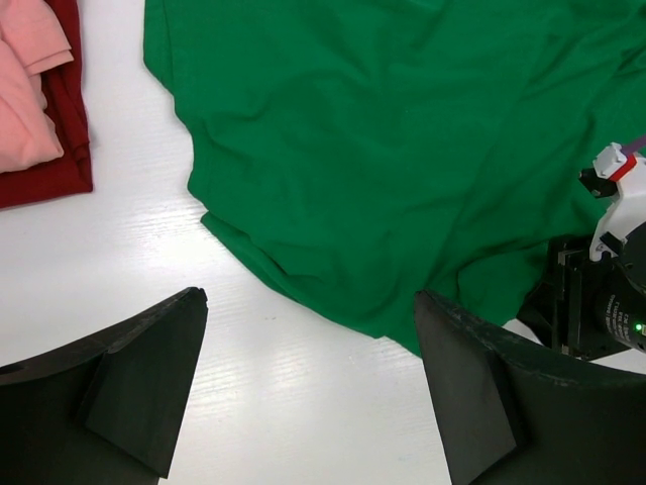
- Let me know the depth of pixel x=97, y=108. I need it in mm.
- 355 millimetres
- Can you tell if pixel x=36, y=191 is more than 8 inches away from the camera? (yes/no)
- Yes
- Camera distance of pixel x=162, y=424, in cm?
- 11.0 centimetres
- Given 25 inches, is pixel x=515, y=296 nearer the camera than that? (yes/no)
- Yes
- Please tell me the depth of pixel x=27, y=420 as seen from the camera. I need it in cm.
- 6.1 centimetres
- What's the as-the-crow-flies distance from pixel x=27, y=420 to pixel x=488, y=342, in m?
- 0.089 metres
